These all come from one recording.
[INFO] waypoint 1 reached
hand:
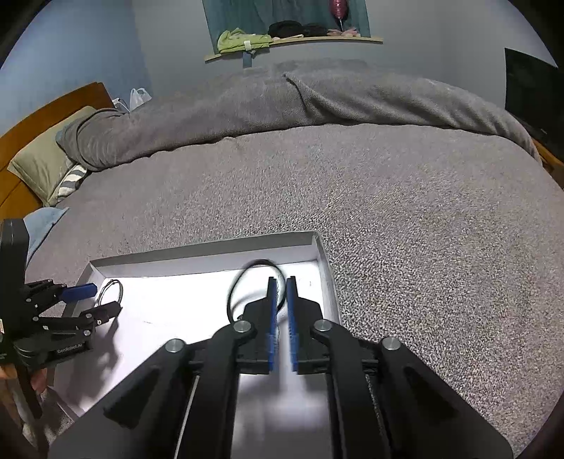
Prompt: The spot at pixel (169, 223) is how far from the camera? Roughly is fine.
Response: 27 cm

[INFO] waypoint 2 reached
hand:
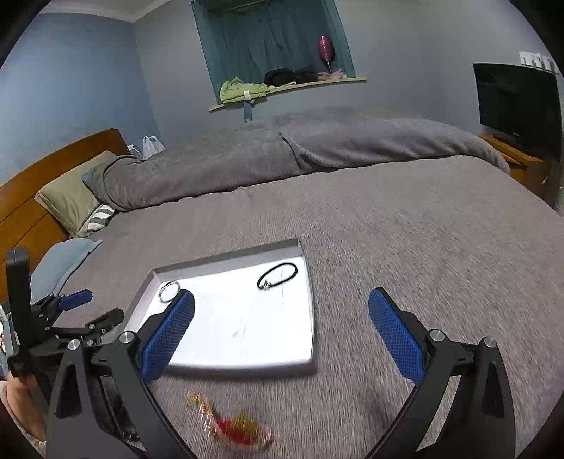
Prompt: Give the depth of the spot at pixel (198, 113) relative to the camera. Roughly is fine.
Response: 191 cm

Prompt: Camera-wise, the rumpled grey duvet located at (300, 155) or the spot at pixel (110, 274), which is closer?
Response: The spot at pixel (110, 274)

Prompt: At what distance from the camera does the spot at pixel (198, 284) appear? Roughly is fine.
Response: 35 cm

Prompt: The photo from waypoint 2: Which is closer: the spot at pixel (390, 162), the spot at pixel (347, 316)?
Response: The spot at pixel (347, 316)

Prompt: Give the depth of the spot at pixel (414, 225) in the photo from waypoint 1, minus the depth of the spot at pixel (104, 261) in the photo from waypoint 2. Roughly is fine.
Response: -33 cm

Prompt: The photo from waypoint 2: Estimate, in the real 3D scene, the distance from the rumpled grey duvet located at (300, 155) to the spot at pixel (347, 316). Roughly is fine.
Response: 50 cm

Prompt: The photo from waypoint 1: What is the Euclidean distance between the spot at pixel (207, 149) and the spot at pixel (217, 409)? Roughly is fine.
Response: 50 cm

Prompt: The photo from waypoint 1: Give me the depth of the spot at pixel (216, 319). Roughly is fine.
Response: 16 cm

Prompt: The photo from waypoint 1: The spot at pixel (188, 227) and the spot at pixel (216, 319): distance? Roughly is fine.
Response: 14 cm

